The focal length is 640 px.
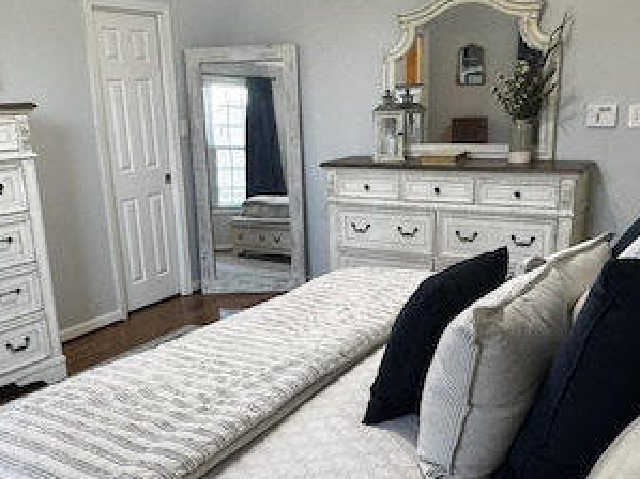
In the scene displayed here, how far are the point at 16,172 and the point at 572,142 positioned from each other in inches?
116

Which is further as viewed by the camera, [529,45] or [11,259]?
[529,45]

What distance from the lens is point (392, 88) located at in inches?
165

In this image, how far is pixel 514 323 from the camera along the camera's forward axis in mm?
1140

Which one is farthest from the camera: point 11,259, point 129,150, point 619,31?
point 129,150

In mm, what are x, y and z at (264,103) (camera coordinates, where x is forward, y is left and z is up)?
(4610, 397, 932)

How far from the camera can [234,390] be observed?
4.96 feet

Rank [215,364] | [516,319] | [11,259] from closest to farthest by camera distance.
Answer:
[516,319]
[215,364]
[11,259]

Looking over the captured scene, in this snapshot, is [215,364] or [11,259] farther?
[11,259]

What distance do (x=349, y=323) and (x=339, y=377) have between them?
0.27 meters

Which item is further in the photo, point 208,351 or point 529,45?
point 529,45

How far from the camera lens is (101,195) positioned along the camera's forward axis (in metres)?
4.02

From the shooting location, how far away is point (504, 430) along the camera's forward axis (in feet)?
3.78

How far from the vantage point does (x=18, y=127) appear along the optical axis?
2978 millimetres

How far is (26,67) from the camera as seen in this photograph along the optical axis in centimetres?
354

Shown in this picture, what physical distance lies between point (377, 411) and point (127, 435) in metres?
0.55

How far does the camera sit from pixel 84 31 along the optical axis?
3836 mm

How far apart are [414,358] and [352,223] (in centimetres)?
264

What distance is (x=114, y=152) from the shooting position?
4.11 m

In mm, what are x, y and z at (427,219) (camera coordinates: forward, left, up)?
(3781, -615, 104)

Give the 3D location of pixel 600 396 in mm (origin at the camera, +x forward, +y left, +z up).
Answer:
(1009, -441, -251)

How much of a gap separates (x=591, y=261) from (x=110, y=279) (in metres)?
3.30

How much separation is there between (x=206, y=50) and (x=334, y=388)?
3379mm
